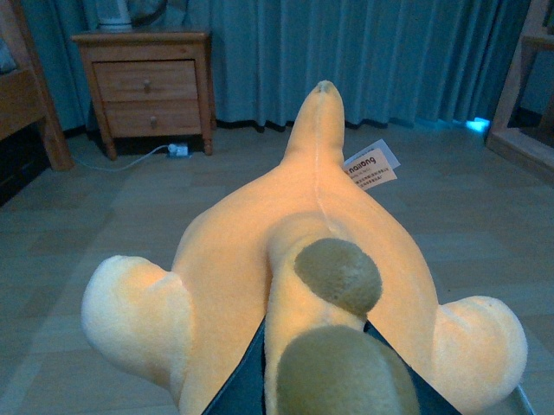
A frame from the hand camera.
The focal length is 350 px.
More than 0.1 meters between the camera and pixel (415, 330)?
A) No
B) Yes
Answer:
B
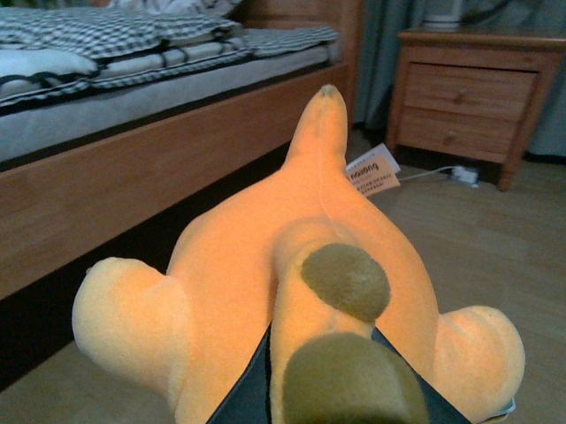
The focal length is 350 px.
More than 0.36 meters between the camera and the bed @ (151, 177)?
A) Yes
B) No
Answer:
A
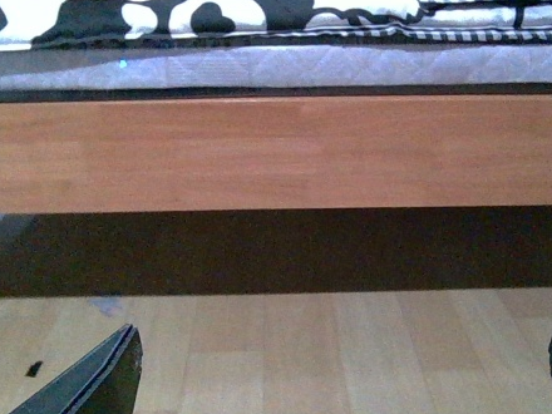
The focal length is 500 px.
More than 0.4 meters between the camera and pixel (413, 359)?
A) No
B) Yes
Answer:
B
